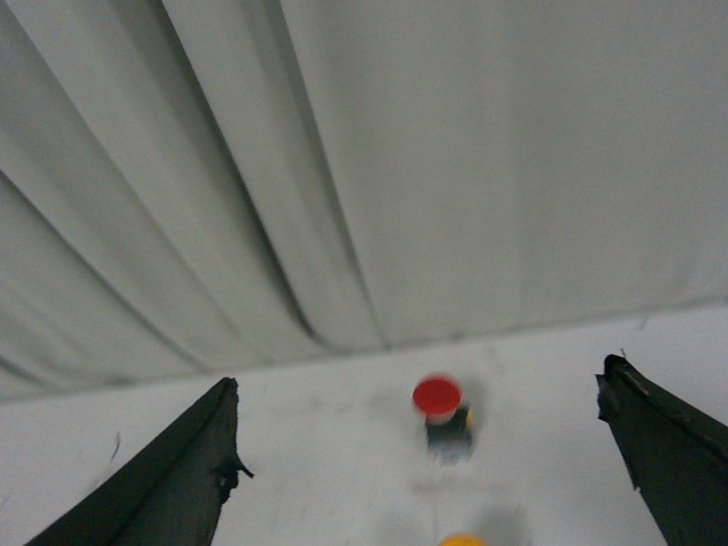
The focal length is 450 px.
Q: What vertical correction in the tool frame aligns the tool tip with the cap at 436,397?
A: Down 185 mm.
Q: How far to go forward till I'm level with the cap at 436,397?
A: 181 mm.
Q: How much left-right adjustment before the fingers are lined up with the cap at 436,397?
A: Right 47 mm.
